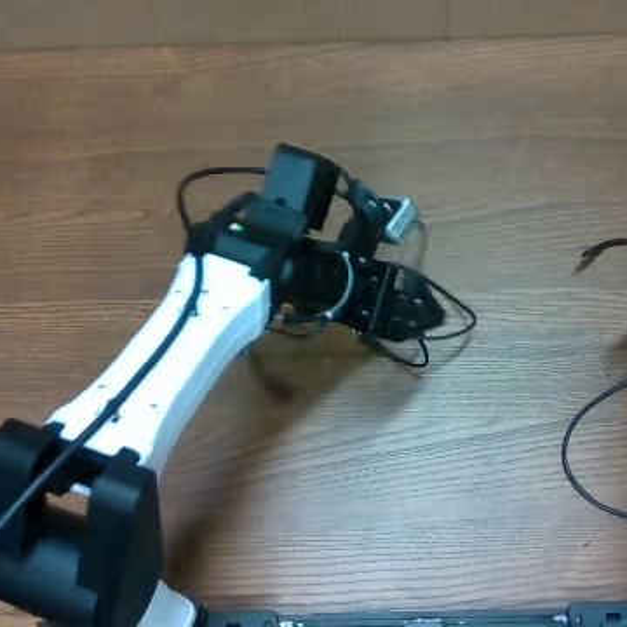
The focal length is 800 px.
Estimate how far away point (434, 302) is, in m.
0.752
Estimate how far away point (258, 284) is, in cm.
55.1
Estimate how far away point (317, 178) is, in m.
0.652
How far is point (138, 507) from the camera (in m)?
0.421
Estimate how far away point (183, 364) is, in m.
0.491
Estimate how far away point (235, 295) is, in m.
0.539
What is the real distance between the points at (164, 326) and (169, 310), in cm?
1.6
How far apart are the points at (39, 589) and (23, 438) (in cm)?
8.8
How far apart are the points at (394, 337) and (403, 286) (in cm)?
4.7
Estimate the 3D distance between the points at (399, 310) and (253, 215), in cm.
15.6
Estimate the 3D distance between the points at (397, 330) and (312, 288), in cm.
8.6
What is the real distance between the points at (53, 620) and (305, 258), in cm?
29.9
